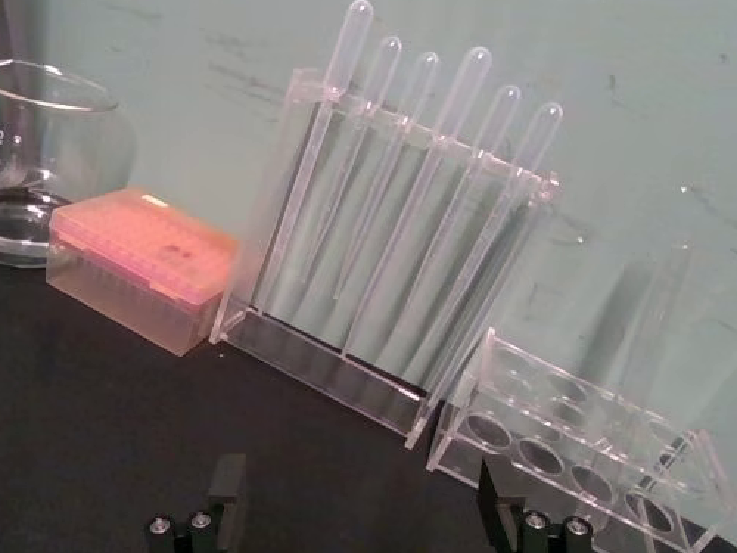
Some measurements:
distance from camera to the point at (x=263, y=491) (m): 0.301
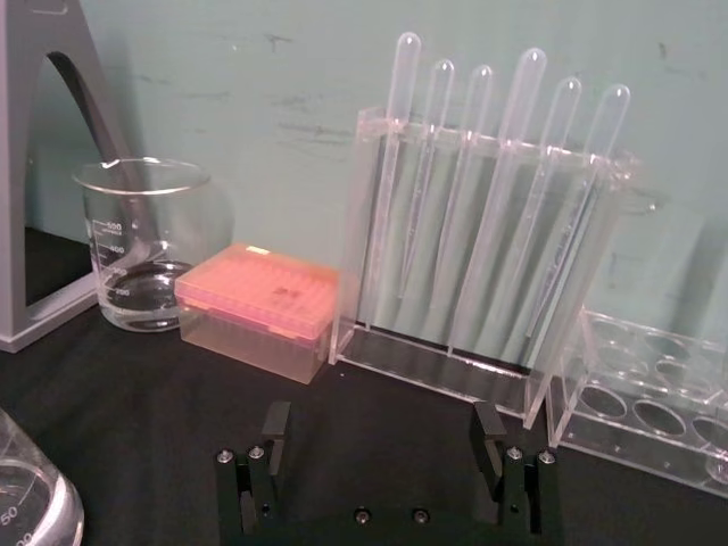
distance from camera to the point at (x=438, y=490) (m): 0.261
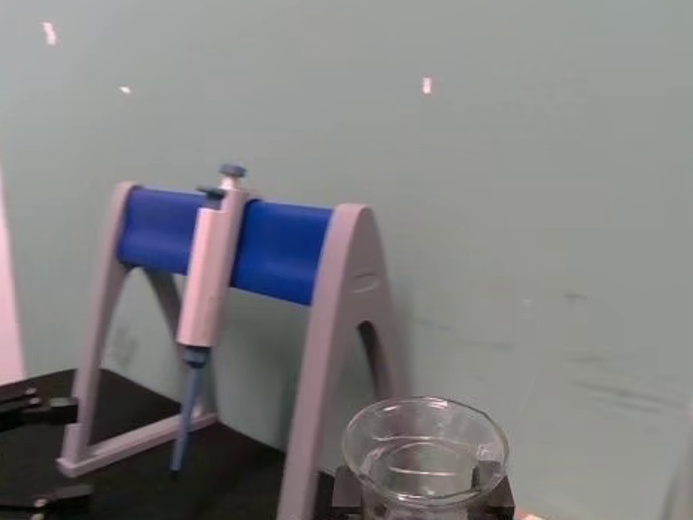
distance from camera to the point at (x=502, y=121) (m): 0.410
